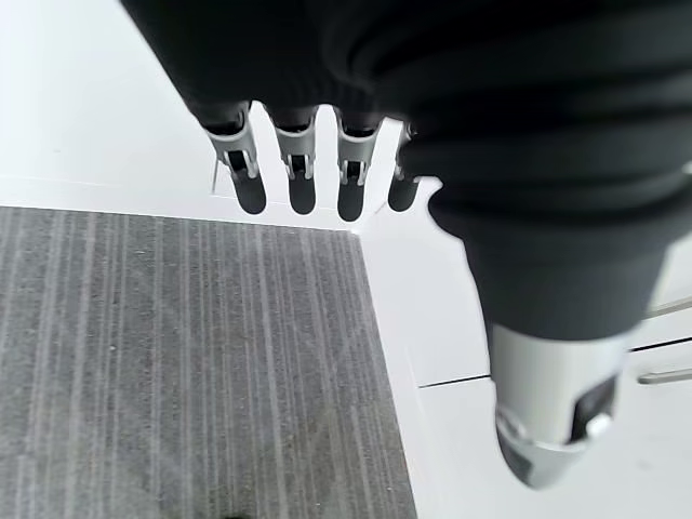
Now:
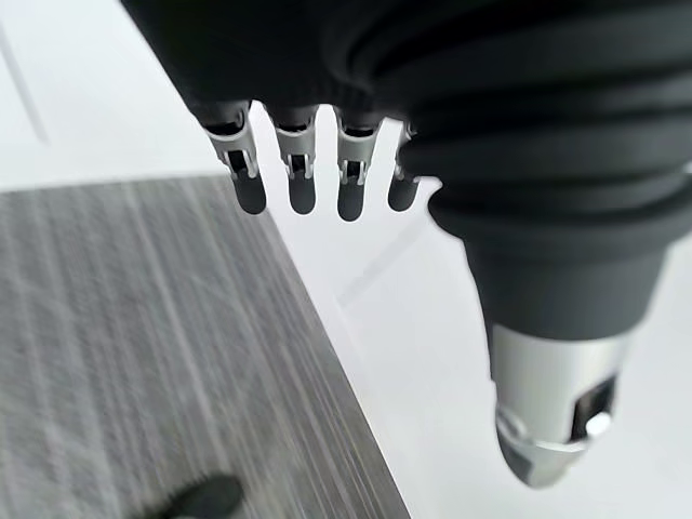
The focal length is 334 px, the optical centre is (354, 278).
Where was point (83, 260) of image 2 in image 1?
[209, 288]
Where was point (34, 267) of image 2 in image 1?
[170, 287]
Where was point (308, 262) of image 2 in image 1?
[392, 332]
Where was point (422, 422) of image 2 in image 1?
out of view
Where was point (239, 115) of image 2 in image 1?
on the gripper
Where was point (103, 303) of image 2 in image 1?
[216, 331]
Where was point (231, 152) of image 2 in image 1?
on the gripper
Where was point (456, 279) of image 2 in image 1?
hidden
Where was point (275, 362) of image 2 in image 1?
[342, 421]
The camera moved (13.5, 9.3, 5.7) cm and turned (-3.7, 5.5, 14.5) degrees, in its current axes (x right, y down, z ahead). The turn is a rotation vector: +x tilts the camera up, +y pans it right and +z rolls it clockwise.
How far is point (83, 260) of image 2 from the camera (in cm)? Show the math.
In image 1: (209, 288)
Lens distortion: small
With the camera's turn undone = (209, 288) rotated by (3.7, -5.5, -14.5) degrees = (175, 308)
Parallax in x = 175 - 83 = 92 px
Pixels from centre = 175 - 354 = -179 px
Depth = (focal length * move right - pixels from centre * move ahead) / parallax = (334 * 13.5 - (-179) * 5.7) / 92 = (4509 - (-1020.3)) / 92 = 5529.3 / 92 = 60.1 cm
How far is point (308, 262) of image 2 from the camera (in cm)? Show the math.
In image 1: (392, 332)
Lens distortion: small
With the camera's turn undone = (392, 332) rotated by (3.7, -5.5, -14.5) degrees = (369, 303)
Parallax in x = 369 - 308 = 61 px
Pixels from centre = 369 - 354 = 15 px
Depth = (focal length * move right - pixels from centre * move ahead) / parallax = (334 * 13.5 - 15 * 5.7) / 61 = (4509 - 85.5) / 61 = 4423.5 / 61 = 72.5 cm
